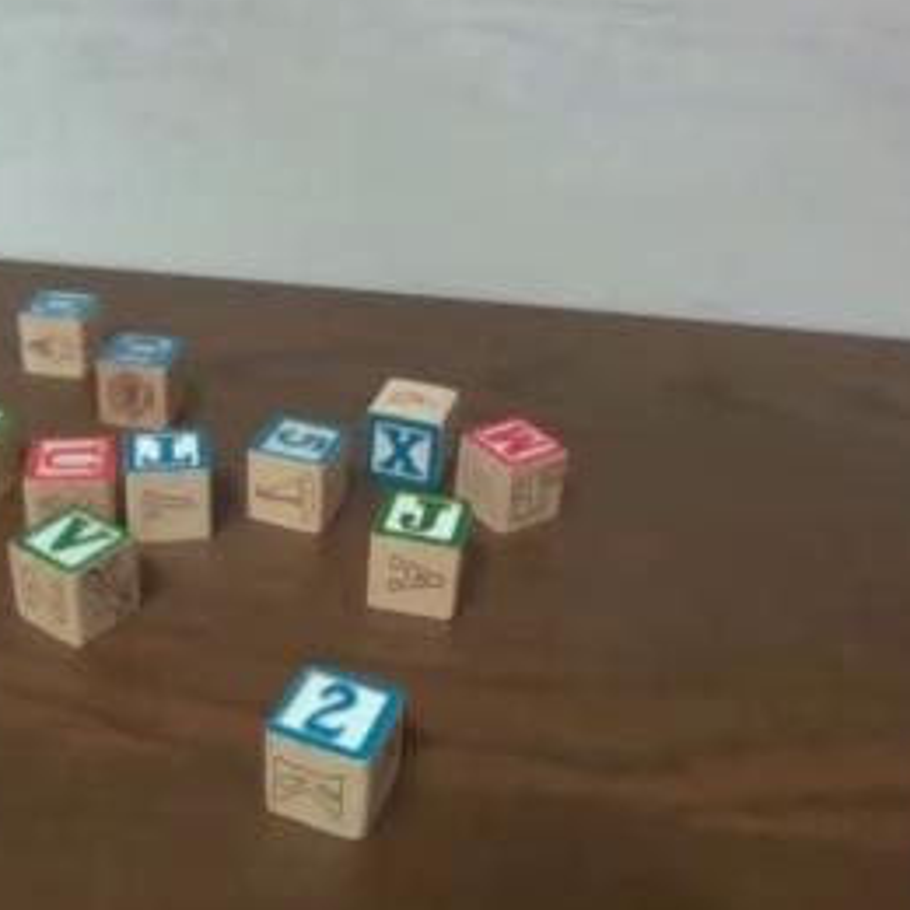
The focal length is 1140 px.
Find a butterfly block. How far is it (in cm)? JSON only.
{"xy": [71, 551], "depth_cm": 36.1}
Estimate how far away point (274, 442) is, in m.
0.422
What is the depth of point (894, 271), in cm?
57.4
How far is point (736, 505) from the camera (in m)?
0.452
